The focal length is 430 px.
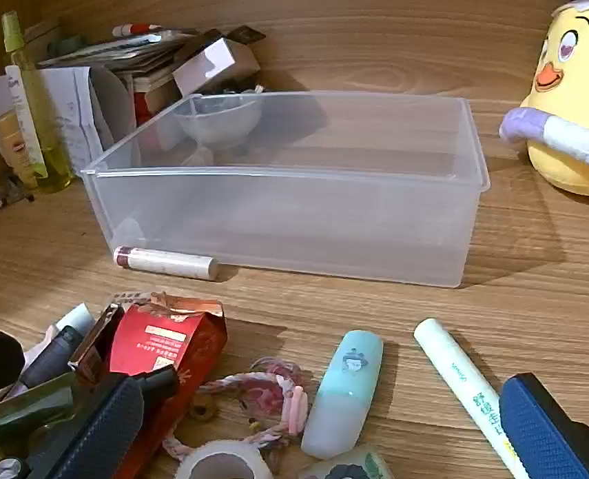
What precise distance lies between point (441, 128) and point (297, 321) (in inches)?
8.35

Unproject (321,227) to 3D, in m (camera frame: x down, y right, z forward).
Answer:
(-0.007, 0.016, 0.247)

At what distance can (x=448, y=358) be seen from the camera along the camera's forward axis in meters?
0.187

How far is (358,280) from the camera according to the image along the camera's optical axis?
0.869 feet

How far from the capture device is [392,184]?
0.216 meters

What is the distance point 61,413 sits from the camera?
145 mm

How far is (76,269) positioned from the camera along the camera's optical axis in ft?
1.014

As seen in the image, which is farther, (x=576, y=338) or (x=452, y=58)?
(x=452, y=58)

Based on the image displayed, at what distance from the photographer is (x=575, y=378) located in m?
0.177

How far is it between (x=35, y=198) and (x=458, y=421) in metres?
0.482

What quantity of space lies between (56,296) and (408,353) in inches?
9.88

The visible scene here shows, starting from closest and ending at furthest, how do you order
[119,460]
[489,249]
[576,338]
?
1. [119,460]
2. [576,338]
3. [489,249]

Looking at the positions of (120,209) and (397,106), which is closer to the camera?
(120,209)

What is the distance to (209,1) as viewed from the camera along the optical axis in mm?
444

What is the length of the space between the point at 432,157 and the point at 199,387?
0.272 meters

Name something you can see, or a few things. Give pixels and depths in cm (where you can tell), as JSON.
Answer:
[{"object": "white pen", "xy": [471, 395], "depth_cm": 16.9}, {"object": "mint tube", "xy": [344, 395], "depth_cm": 18.0}, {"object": "lip tube", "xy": [164, 262], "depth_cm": 28.3}, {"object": "braided cord", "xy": [257, 402]}, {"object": "clear bin", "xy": [285, 188]}]

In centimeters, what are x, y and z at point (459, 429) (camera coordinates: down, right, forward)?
(8.6, 7.4, 16.9)

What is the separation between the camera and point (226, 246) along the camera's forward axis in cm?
27.7
